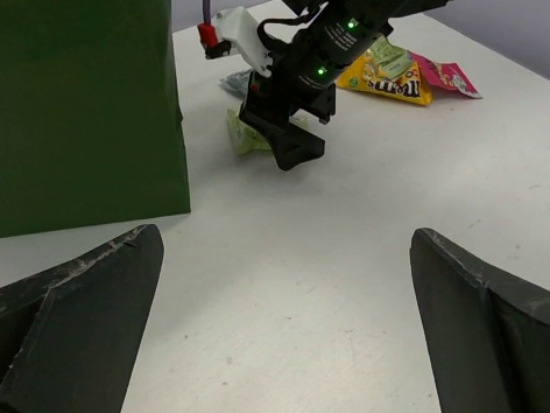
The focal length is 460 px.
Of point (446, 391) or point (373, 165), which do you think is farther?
point (373, 165)

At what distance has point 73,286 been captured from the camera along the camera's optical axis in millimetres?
98

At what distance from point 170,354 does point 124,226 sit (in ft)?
0.503

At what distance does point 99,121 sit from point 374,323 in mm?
303

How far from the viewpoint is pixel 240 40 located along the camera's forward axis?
43.5 centimetres

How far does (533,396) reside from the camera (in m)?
0.070

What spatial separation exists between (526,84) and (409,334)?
1.579 ft

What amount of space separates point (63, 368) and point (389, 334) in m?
0.373

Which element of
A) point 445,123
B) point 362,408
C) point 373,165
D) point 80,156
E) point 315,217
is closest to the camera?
point 362,408

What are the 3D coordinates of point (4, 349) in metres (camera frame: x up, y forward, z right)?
(-0.023, 0.076, -0.043)

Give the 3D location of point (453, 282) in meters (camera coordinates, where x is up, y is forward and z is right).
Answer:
(-0.018, 0.105, 0.042)

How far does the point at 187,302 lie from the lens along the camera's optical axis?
17.39 inches

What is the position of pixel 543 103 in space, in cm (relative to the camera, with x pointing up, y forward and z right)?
(15.4, 65.2, 40.1)

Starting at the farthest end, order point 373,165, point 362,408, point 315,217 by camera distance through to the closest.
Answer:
1. point 373,165
2. point 315,217
3. point 362,408

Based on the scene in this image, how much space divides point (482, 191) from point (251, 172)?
0.922 feet

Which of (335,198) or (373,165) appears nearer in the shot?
(335,198)

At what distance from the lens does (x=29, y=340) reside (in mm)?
83

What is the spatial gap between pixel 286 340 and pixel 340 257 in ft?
0.348

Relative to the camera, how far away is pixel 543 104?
0.650 metres

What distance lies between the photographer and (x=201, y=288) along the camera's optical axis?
451mm

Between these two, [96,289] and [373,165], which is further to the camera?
[373,165]

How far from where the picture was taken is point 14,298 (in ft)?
0.295

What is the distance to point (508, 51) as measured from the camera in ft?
2.529
